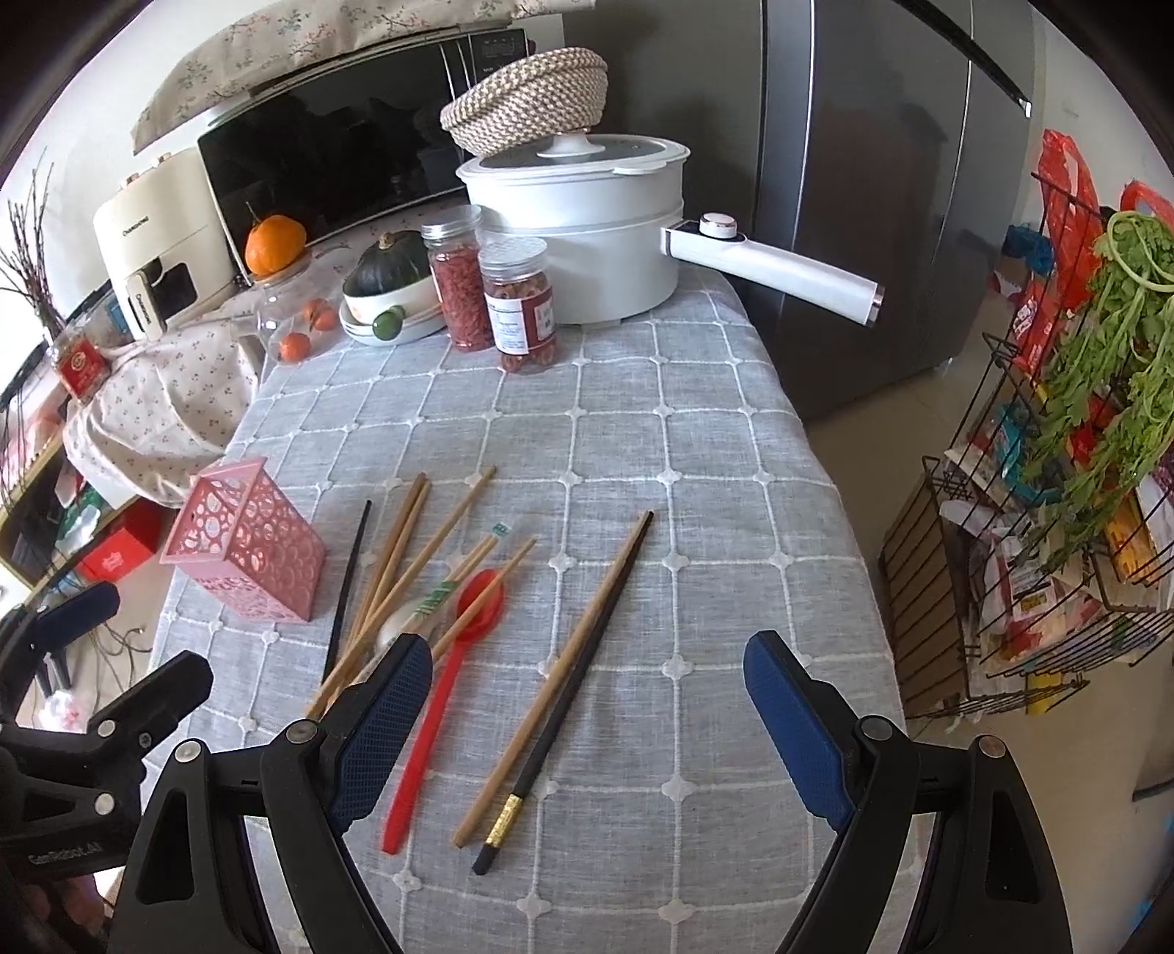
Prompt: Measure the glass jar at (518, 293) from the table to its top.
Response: approximately 0.115 meters

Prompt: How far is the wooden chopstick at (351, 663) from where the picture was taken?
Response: approximately 0.238 meters

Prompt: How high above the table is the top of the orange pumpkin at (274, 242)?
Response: approximately 0.191 meters

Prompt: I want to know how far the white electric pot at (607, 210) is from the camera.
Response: approximately 0.322 meters

